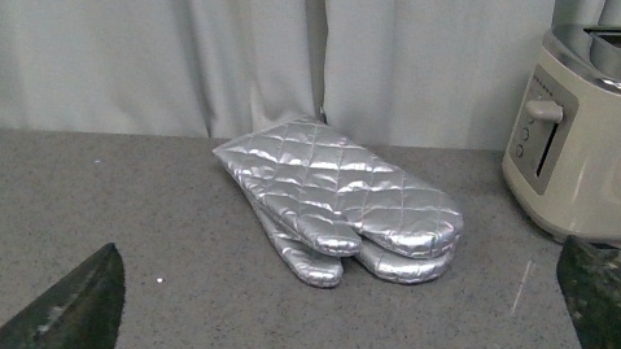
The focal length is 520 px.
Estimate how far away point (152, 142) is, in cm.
68.4
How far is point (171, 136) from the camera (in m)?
0.699
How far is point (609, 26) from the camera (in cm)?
55.8
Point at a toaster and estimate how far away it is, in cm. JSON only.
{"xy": [603, 160], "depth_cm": 47.0}
